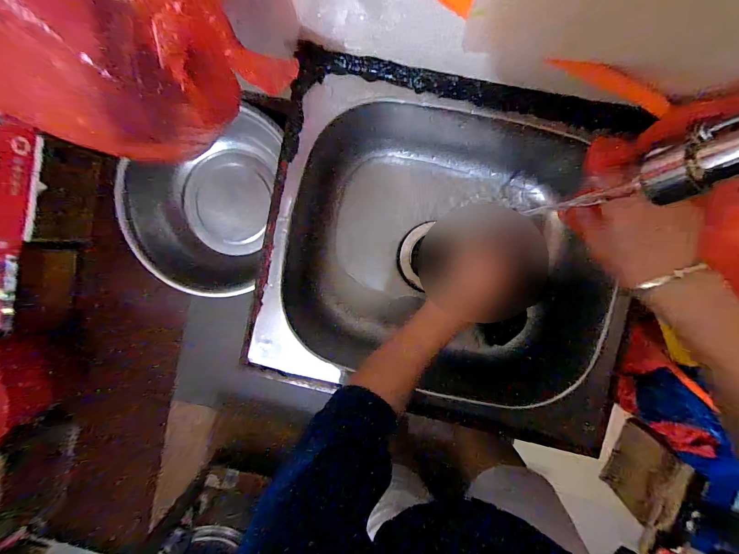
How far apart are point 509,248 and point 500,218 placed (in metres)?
0.042

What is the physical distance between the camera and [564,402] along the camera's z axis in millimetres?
396

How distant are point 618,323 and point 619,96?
0.240 meters

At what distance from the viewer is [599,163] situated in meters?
0.378

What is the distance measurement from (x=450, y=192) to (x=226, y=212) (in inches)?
21.81

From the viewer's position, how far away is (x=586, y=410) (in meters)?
0.387

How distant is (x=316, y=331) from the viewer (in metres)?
0.461

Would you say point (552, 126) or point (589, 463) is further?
point (589, 463)

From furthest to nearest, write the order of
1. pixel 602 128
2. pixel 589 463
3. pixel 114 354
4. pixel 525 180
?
1. pixel 589 463
2. pixel 525 180
3. pixel 602 128
4. pixel 114 354

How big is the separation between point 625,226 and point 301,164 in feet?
1.227

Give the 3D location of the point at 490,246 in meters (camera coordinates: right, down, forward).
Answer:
(0.156, -0.039, 0.443)

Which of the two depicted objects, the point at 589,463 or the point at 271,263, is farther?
the point at 589,463

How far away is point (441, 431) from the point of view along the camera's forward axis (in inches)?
15.38

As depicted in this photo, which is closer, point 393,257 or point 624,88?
point 624,88

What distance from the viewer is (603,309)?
397mm

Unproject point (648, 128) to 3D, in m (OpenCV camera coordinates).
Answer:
(0.277, -0.148, 0.341)

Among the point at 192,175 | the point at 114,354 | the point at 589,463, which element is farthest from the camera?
the point at 589,463

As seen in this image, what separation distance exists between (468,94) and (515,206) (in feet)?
0.644

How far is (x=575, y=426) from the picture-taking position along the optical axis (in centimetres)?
38.7

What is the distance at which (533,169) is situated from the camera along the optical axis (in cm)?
50.1

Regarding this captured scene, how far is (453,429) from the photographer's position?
395mm

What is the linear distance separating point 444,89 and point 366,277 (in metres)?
0.266

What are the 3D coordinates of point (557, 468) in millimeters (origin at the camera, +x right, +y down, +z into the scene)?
(448, 456, 818)
